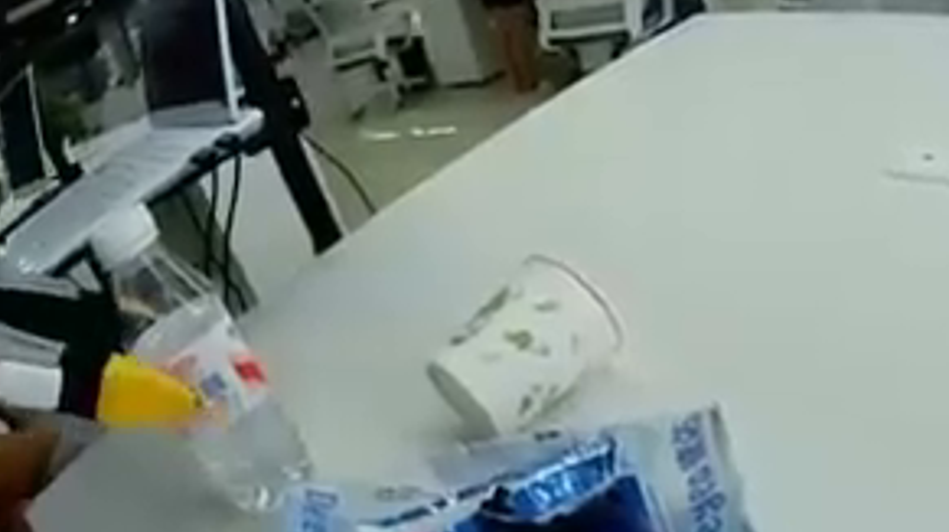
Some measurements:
the paper cup width across: 59 mm
the bottle camera range: 280 mm
length estimate for the paper cup: 86 mm
